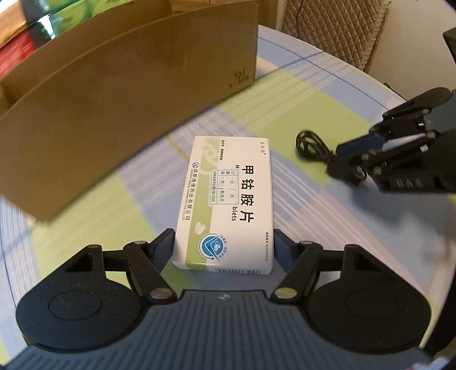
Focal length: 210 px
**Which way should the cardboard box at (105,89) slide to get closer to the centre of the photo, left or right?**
Right

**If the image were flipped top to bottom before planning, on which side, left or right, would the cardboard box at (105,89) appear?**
Left

